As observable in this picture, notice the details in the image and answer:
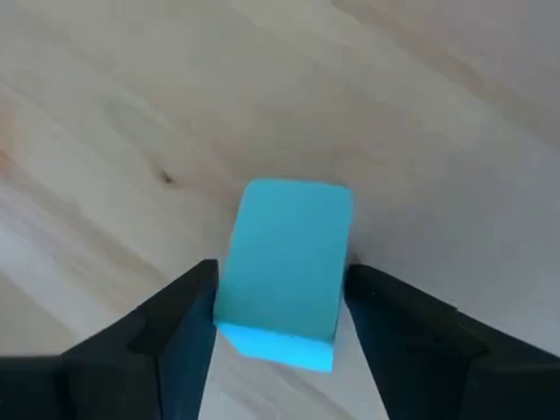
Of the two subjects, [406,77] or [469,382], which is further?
[406,77]

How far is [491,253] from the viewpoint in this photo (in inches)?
3.65

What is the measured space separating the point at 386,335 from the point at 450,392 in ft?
0.073

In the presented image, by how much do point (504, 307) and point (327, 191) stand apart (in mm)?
51

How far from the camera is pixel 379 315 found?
9.2 cm

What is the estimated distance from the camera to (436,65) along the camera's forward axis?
8.5 centimetres

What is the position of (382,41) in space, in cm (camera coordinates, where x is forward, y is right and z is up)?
(8.6, 2.3, 3.8)

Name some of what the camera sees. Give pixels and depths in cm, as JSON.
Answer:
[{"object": "teal block", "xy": [286, 263], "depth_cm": 9.0}]

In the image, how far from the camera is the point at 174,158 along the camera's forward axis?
4.01 inches

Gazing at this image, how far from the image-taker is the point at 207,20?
91mm

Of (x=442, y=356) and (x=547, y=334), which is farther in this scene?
(x=547, y=334)

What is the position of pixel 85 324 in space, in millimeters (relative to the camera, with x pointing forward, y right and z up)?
(123, -66, -39)

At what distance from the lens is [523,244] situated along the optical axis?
9.1cm

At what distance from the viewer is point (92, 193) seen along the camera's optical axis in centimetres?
11.0

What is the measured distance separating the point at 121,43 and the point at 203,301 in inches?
2.80

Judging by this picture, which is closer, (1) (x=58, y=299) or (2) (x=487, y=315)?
(2) (x=487, y=315)

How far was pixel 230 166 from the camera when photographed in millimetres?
99

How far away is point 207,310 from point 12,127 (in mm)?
86
